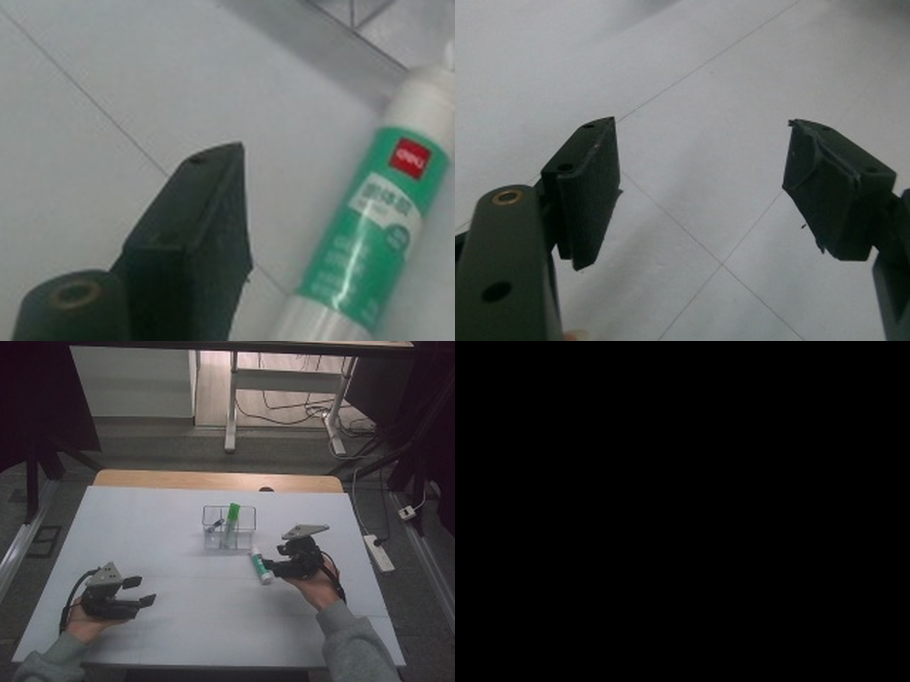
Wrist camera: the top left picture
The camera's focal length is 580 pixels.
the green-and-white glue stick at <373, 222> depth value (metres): 0.15
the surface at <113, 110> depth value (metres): 0.22
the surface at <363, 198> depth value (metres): 0.16
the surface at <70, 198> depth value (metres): 0.21
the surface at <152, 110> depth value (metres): 0.22
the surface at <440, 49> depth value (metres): 0.18
